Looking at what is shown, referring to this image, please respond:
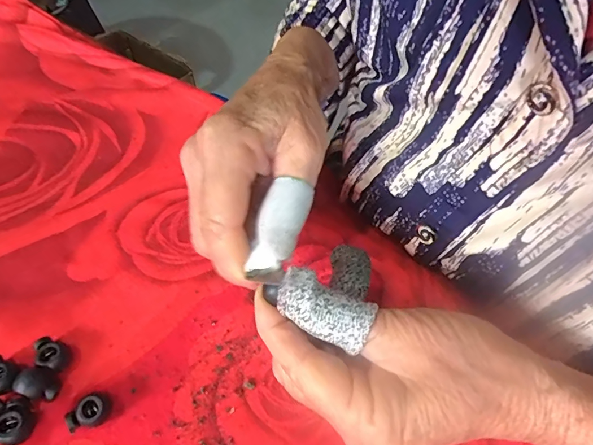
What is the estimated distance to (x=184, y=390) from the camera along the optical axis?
0.206 metres

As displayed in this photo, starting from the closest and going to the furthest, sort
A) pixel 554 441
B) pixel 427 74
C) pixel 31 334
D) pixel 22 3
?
pixel 554 441 < pixel 427 74 < pixel 31 334 < pixel 22 3

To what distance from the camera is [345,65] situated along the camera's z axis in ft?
0.977

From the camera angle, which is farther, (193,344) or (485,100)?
(193,344)

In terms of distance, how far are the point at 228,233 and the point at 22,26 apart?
35.8 centimetres

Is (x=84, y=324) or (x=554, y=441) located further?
(x=84, y=324)

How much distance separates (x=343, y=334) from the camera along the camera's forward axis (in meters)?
0.165

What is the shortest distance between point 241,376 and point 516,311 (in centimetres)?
14.7

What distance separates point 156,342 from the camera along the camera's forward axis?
0.715 ft

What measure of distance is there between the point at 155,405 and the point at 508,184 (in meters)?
0.201

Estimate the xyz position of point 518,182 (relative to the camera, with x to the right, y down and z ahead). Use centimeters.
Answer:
(9.8, -1.8, 17.6)

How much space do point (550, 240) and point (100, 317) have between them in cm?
23.1

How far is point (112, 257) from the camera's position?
0.796 ft

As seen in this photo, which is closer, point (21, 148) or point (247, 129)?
point (247, 129)

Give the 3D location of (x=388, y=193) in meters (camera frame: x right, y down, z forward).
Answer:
(0.054, -0.017, 0.232)

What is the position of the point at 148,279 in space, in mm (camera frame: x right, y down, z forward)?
(-87, 34, 234)

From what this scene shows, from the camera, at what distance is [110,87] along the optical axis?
334 mm

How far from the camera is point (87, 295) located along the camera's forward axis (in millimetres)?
227

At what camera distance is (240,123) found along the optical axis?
0.179 m

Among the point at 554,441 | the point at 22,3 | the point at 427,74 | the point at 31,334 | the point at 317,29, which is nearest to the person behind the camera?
the point at 554,441

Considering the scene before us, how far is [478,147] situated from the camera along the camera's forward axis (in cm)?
18.7

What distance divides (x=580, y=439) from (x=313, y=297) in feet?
0.377
